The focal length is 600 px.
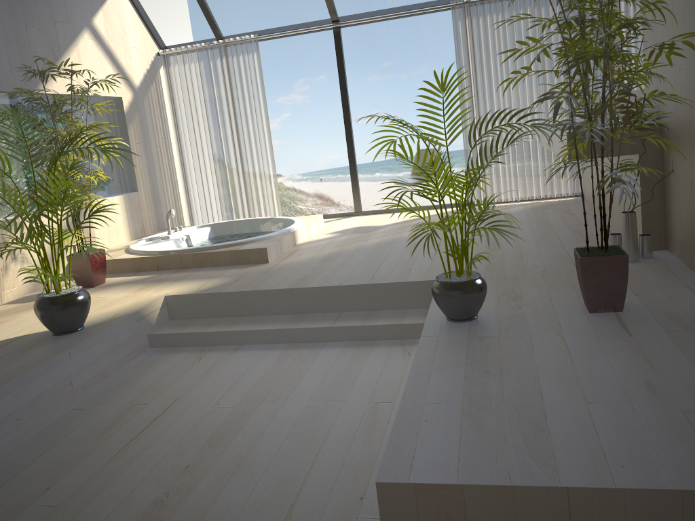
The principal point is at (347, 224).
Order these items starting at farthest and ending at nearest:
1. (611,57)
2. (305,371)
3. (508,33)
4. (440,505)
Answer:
(508,33), (305,371), (611,57), (440,505)

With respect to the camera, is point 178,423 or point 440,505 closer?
point 440,505

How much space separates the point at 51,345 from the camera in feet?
10.6

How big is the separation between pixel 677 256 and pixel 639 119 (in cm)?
125

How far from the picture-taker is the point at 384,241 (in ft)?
16.5

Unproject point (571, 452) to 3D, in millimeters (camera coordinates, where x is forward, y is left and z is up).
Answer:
(1642, -613, -625)

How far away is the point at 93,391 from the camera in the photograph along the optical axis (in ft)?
10.5

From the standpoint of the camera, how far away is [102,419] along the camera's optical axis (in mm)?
2847

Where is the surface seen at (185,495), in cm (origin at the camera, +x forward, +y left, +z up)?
(213, 57, -96)

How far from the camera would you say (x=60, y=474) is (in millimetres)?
2385

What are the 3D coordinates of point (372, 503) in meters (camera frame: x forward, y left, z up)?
(1.96, -0.08, -0.91)

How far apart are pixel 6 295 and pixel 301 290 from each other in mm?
2341

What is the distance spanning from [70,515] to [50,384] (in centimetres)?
103

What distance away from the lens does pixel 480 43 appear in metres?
6.03

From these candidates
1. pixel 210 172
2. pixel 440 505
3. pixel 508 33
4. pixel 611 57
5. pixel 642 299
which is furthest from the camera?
pixel 210 172

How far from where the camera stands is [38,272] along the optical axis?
3.38 m

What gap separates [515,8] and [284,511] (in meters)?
5.34

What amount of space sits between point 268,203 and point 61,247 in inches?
143

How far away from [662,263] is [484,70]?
10.7 ft

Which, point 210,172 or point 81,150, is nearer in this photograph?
point 81,150

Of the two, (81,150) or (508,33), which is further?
(508,33)

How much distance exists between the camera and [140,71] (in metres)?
6.46

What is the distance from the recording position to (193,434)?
2586mm
